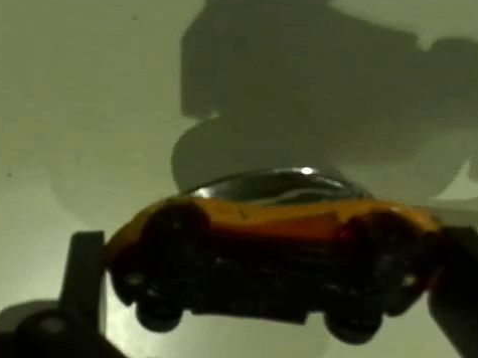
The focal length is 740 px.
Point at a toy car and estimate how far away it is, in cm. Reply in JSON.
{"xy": [208, 256], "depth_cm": 15.2}
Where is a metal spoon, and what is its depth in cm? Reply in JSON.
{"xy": [276, 186], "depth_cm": 18.8}
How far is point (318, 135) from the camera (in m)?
0.18
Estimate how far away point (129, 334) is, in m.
0.22
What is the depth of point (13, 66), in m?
0.20
